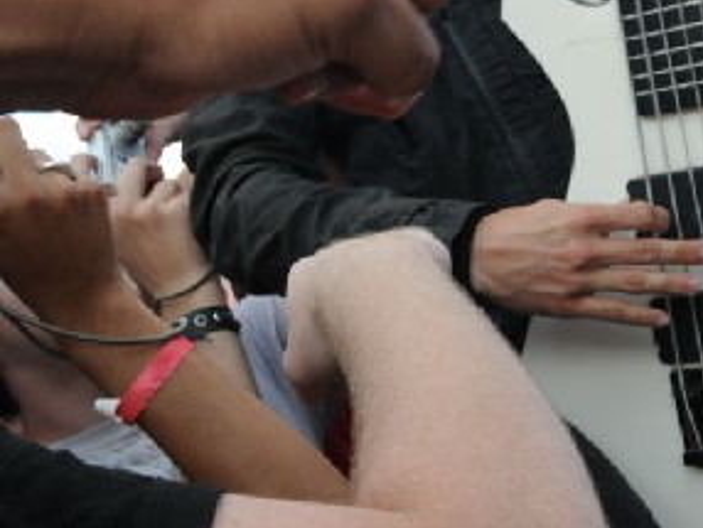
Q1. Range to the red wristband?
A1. 1.34 meters

